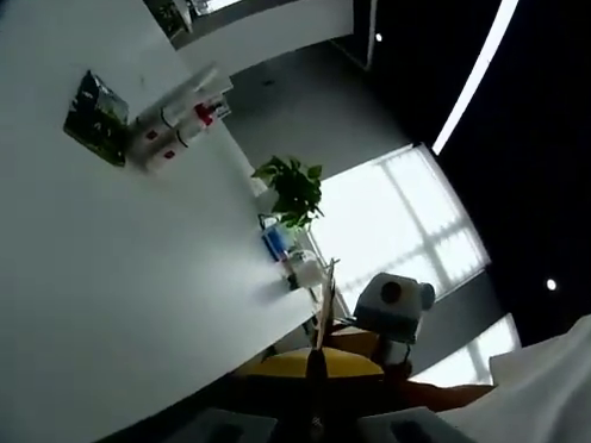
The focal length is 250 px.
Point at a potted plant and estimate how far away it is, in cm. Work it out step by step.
Location: (293, 194)
Edge pixels: (265, 192), (319, 192)
Size in the image = 319 - 265 = 54 px
Real size ≈ 27.7 cm
Distance = focal length · real size / size in the image = 250 · 27.7 / 54 = 128.2 cm
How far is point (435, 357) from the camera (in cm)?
223.1
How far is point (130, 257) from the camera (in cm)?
22.2
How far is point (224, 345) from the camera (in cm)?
33.7
